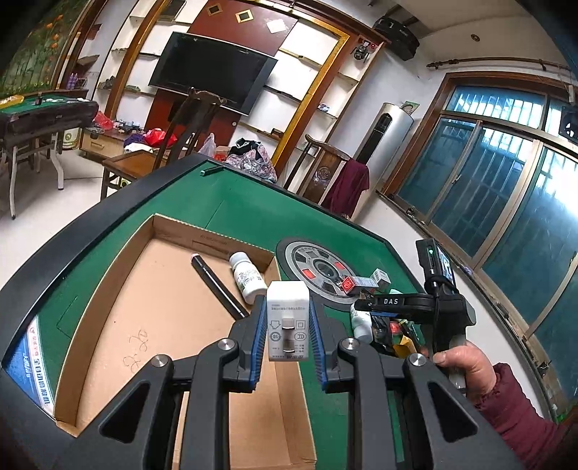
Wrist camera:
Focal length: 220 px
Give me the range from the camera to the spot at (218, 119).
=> 1.989 m
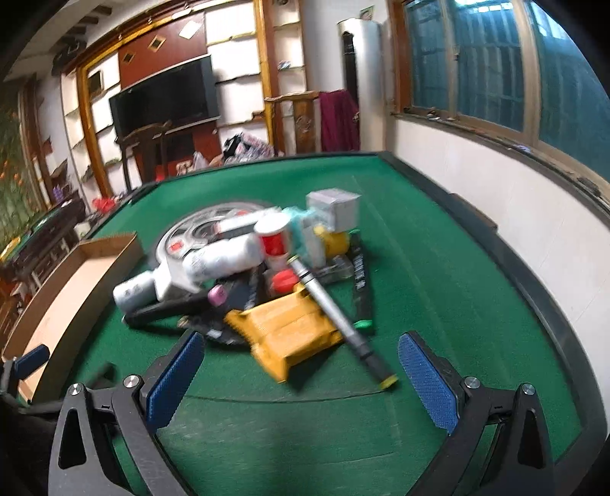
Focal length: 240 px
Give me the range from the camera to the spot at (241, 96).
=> 1.768 m
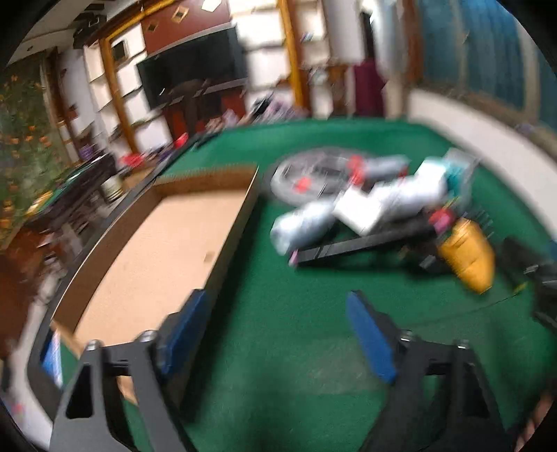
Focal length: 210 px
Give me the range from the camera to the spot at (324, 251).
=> 0.183 m
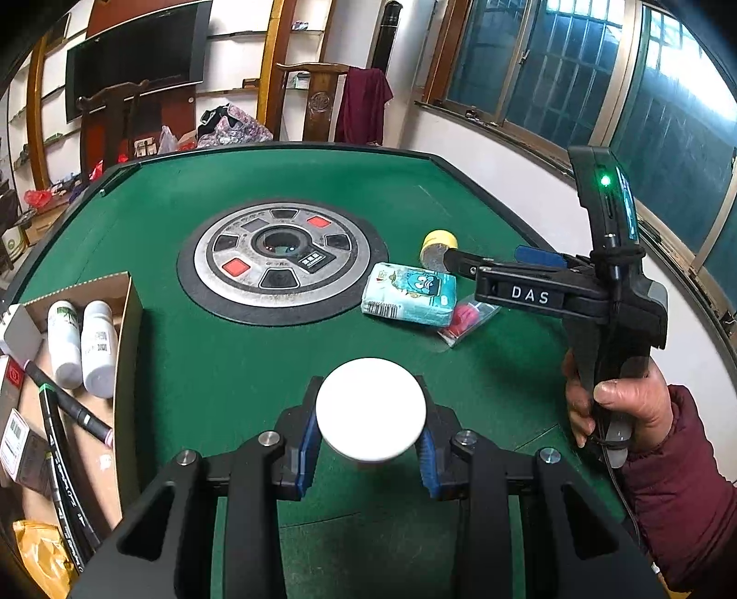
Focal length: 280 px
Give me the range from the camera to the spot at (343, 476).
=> 0.149 m
